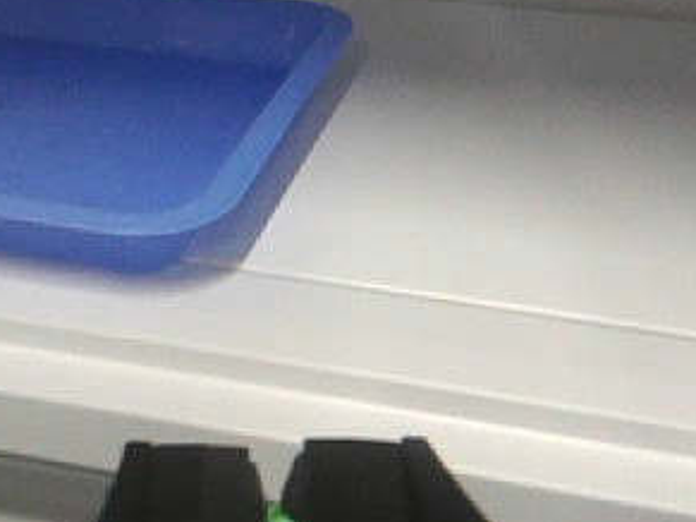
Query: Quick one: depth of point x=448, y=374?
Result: About 37.2 cm.
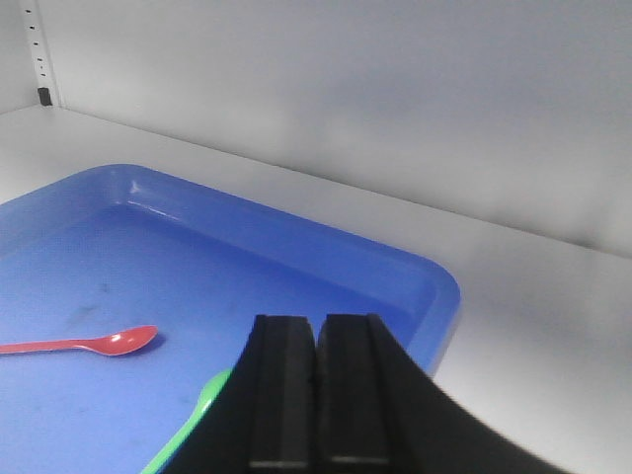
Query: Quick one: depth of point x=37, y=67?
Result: About 64.8 cm.
